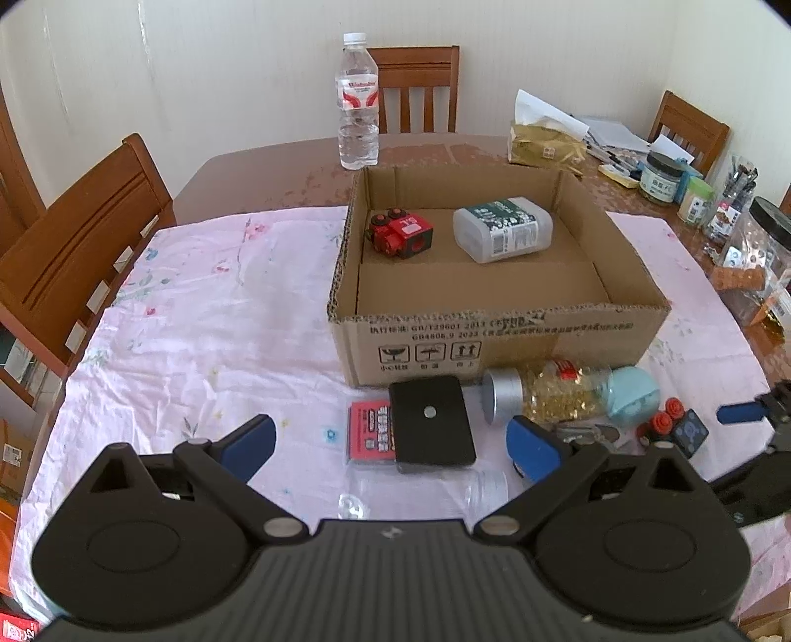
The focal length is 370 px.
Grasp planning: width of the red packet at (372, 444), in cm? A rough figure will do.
3 cm.

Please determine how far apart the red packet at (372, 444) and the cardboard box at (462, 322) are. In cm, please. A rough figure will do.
10 cm.

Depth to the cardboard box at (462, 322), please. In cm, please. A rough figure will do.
22 cm.

